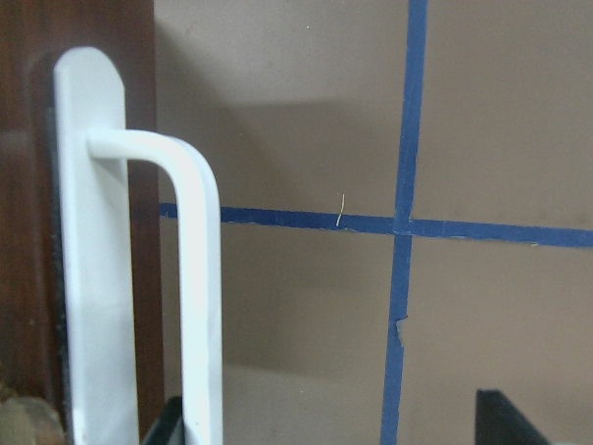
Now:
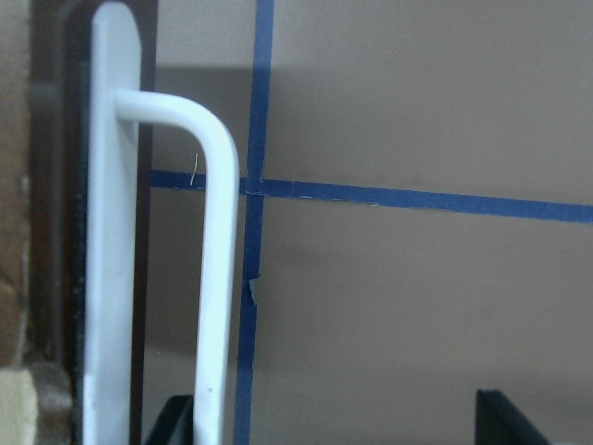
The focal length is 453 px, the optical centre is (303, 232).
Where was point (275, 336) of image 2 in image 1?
[423, 379]
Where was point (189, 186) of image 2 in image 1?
[335, 227]
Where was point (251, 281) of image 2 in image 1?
[398, 323]
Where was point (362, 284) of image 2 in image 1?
[519, 328]
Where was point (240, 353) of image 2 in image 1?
[386, 394]
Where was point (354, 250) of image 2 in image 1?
[510, 292]
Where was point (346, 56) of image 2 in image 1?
[503, 90]
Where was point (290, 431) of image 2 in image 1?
out of view
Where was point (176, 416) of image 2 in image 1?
on the gripper
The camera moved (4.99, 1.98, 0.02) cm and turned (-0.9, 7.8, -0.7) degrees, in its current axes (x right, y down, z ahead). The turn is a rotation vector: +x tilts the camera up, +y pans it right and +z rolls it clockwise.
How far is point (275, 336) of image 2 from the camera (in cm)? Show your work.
Same point in image 1: (423, 379)
Lens distortion: small
Corrected for the turn = (423, 379) rotated by (0.9, -7.8, 0.7) degrees = (357, 369)
Parallax in x = 357 - 275 = 82 px
Pixels from centre = 357 - 303 = 54 px
Depth = (focal length · move right - pixels from centre · move ahead) / parallax = (453 · 4.99 - 54 · 0.02) / 82 = (2260.47 - 1.08) / 82 = 2259.39 / 82 = 27.6 cm
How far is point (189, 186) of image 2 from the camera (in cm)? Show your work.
Same point in image 1: (335, 227)
Lens distortion: small
Corrected for the turn = (335, 227) rotated by (0.9, -7.8, 0.7) degrees = (273, 220)
Parallax in x = 273 - 189 = 84 px
Pixels from centre = 273 - 303 = -30 px
Depth = (focal length · move right - pixels from centre · move ahead) / parallax = (453 · 4.99 - (-30) · 0.02) / 84 = (2260.47 - (-0.6)) / 84 = 2261.07 / 84 = 26.9 cm
